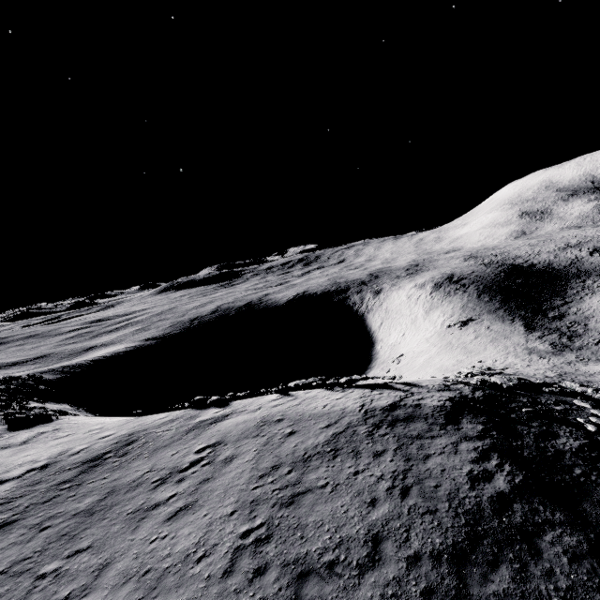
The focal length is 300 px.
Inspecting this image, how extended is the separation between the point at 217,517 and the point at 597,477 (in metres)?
13.4

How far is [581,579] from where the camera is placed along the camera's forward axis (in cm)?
731

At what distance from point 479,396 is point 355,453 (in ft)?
33.5

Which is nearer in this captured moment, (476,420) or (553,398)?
(476,420)

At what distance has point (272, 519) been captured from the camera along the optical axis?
9.81m

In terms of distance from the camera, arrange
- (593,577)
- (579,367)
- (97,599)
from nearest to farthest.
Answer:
(593,577)
(97,599)
(579,367)

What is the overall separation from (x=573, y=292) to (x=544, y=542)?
70.0 meters

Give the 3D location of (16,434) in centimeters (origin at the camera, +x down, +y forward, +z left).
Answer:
(956, 2133, 2016)

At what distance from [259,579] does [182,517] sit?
392 centimetres

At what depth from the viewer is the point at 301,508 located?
397 inches

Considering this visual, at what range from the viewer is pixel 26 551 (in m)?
10.4

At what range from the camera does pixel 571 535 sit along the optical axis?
8.39 meters

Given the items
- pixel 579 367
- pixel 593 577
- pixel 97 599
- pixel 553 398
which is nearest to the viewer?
pixel 593 577

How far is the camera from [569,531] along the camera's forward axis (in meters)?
8.53

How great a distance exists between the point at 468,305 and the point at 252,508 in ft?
216

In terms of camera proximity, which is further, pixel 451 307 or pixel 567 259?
pixel 567 259

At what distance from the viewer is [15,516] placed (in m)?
12.3

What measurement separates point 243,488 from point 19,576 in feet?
23.4

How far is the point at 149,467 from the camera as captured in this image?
13906 millimetres

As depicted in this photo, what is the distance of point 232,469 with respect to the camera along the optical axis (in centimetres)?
1262

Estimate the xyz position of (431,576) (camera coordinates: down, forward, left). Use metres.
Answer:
(7.01, 7.62, -3.34)

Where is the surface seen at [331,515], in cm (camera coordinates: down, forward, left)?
(695, 969, -101)
